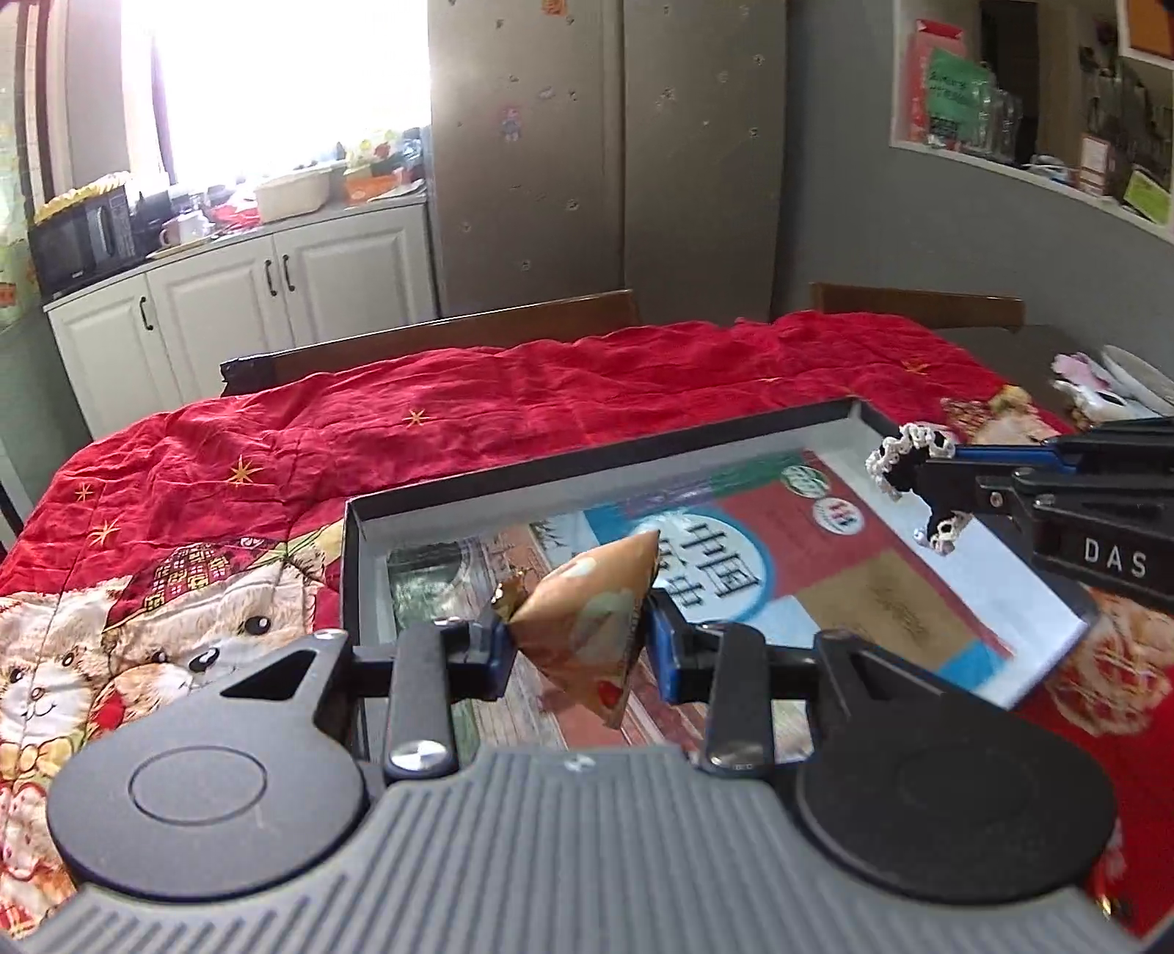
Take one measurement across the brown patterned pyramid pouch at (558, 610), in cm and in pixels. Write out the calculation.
True size: about 3.4 cm
Endpoints: (505, 598), (637, 628)
Size in pixels = sqrt((637 - 505)^2 + (628 - 598)^2) = 135 px
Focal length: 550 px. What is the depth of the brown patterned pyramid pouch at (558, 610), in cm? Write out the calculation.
Depth = focal length * true size / size in pixels = 550 * 3.4 / 135 = 13.9 cm
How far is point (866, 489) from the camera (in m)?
0.299
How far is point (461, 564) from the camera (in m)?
0.259
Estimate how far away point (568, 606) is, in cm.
12.9
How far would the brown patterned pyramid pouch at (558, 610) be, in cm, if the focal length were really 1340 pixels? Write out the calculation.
Depth = focal length * true size / size in pixels = 1340 * 3.4 / 135 = 33.7 cm
